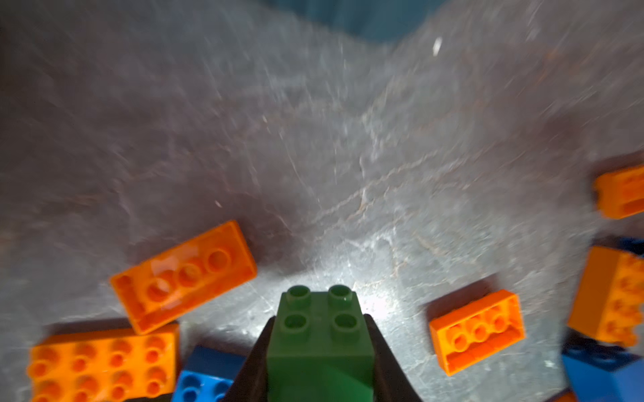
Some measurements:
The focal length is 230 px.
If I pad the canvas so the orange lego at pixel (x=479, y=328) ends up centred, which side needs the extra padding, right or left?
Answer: Right.
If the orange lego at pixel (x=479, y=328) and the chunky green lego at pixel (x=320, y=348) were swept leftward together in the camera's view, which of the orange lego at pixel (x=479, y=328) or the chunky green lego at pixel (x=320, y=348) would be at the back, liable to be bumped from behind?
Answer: The orange lego.
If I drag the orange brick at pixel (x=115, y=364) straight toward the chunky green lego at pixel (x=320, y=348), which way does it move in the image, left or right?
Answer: Right.
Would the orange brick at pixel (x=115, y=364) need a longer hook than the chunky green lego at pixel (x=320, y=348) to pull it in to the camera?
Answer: Yes.
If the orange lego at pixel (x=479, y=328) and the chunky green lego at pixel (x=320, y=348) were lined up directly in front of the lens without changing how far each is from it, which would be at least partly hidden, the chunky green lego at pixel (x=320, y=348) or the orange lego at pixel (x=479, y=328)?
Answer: The orange lego.
